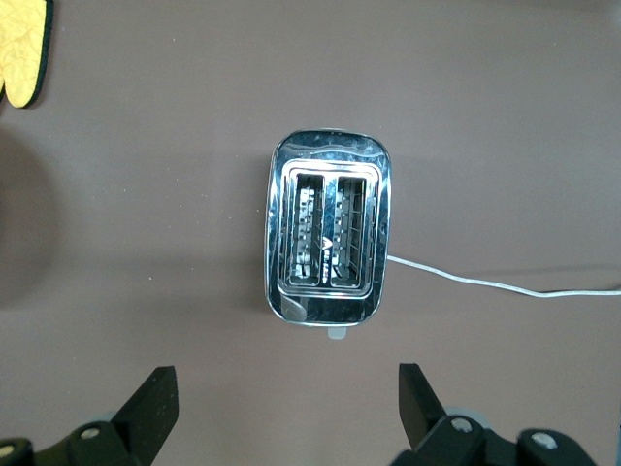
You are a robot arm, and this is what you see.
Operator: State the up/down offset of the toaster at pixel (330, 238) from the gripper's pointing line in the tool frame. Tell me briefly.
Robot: About 1.8 cm up.
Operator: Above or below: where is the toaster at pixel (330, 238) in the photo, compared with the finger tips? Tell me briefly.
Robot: The toaster at pixel (330, 238) appears above the finger tips in the photo.
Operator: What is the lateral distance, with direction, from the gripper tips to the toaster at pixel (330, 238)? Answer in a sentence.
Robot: My estimate is 3.6 cm right.
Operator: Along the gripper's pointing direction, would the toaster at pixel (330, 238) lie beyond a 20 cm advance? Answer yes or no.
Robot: Yes.
